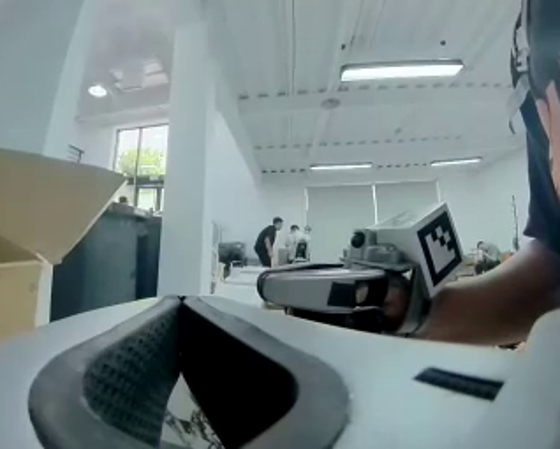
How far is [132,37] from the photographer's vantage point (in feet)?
5.519

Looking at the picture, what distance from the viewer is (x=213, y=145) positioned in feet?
5.094

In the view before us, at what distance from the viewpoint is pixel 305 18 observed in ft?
6.152

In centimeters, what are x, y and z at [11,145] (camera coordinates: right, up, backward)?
(-80.1, 21.2, -50.7)

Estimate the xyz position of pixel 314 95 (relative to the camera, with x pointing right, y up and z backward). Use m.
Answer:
(0.486, 1.509, -3.089)

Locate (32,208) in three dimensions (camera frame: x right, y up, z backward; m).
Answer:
(-0.511, 0.009, -0.403)

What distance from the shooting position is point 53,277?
714 mm

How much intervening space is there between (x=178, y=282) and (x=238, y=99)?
2527 mm

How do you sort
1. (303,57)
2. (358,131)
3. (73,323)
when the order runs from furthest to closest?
(358,131), (303,57), (73,323)

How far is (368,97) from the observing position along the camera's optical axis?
123.38 inches

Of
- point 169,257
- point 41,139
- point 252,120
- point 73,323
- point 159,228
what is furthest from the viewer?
point 252,120

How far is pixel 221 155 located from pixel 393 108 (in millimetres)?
2476

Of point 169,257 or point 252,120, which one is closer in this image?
point 169,257

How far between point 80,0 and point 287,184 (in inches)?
165.72

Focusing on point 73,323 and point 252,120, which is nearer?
point 73,323

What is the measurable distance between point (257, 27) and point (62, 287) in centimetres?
235.2

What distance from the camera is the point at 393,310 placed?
0.789 ft

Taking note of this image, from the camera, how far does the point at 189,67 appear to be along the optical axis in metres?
1.448

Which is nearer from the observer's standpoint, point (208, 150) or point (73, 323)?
point (73, 323)

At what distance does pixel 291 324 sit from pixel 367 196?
5119mm

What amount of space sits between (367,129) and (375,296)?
4.302 m

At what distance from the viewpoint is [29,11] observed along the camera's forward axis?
54.5 cm

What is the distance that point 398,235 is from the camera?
0.829 feet
